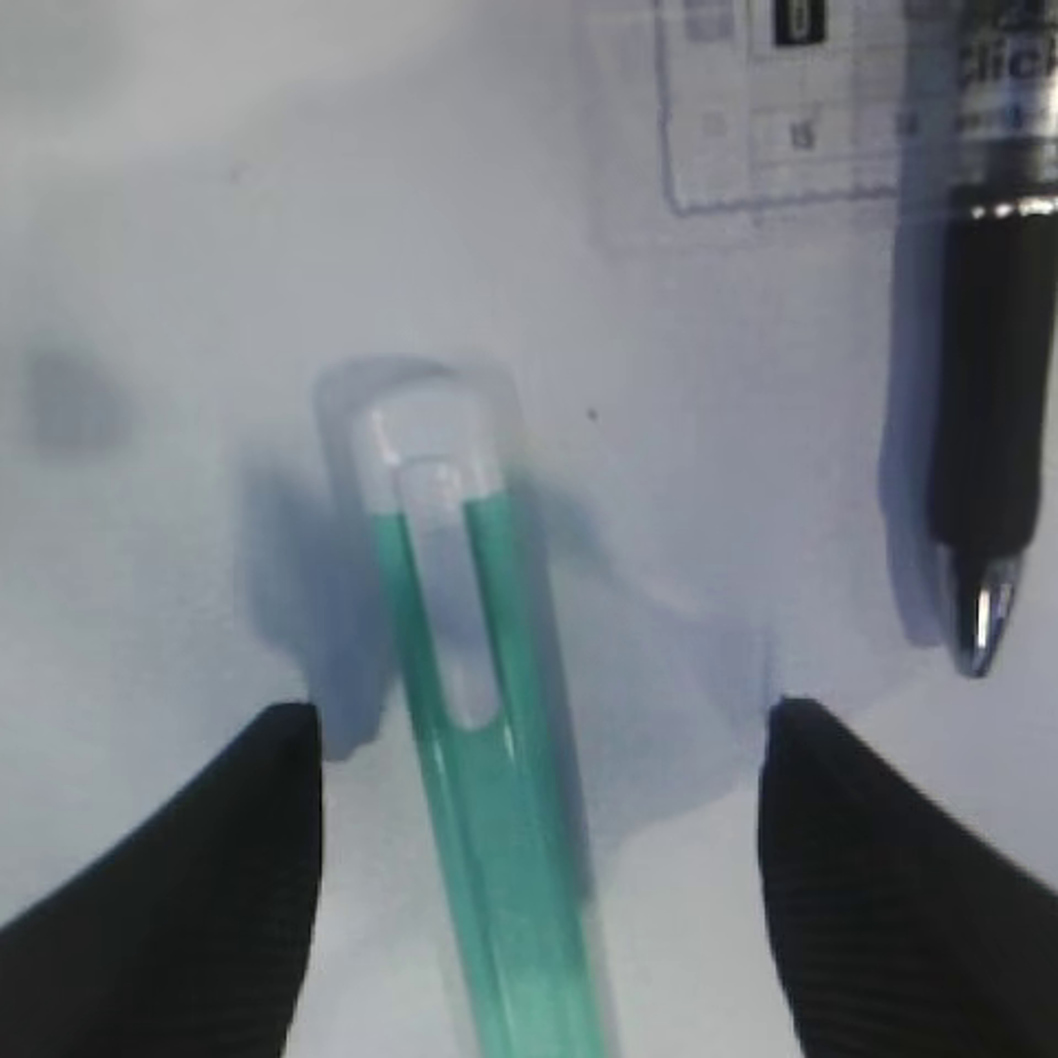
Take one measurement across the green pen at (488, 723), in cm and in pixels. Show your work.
Physical span ≈ 1.5 cm
Edge pixels: (414, 739), (546, 712)
Span in pixels = sqrt((546 - 414)^2 + (739 - 712)^2) = 135 px
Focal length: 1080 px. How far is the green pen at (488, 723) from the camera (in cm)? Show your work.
Distance from the camera = focal length * physical span / span in pixels = 1080 * 1.5 / 135 = 12.0 cm
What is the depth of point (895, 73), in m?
0.111
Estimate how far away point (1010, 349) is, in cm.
11.1
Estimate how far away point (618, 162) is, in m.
0.115
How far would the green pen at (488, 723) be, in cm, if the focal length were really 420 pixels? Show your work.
Distance from the camera = focal length * physical span / span in pixels = 420 * 1.5 / 135 = 4.7 cm
